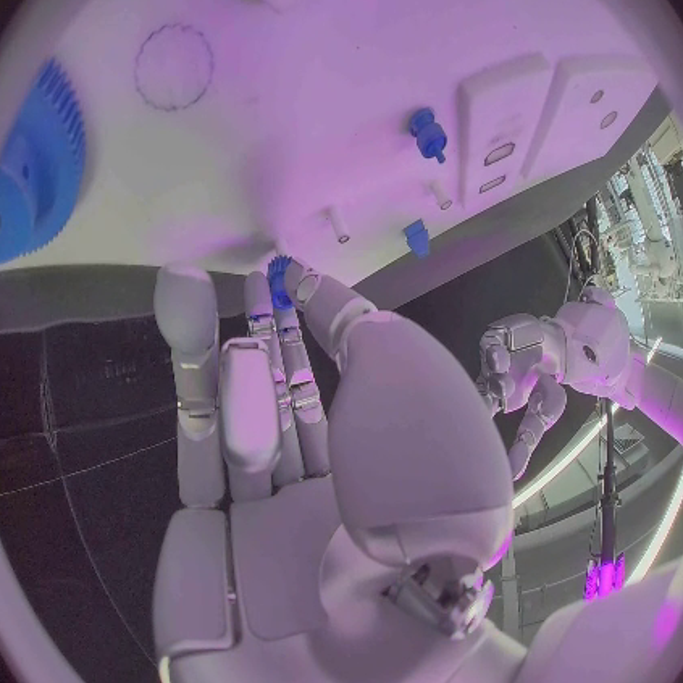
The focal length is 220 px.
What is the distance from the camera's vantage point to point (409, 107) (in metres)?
0.073

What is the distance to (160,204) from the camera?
0.066m

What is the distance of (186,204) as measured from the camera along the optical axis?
75mm

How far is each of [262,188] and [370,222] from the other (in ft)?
0.307

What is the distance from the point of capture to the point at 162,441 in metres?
0.480

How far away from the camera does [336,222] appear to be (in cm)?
12.7

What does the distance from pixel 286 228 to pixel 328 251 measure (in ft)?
0.186

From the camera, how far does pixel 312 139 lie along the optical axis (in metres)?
0.077

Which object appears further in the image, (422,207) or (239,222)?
(422,207)

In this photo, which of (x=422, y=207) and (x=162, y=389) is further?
(x=162, y=389)

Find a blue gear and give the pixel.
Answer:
(28, 162)

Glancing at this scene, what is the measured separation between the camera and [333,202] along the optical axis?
0.122 m

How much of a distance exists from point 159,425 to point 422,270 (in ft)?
2.426

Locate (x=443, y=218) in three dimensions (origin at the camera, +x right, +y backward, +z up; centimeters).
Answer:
(10.2, -19.2, 9.9)

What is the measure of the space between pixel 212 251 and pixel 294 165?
65 mm

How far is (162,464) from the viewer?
46.1 centimetres

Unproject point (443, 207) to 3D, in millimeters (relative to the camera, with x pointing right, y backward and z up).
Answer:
(72, -135, 77)

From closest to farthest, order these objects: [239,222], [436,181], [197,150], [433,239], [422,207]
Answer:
[197,150]
[239,222]
[436,181]
[422,207]
[433,239]
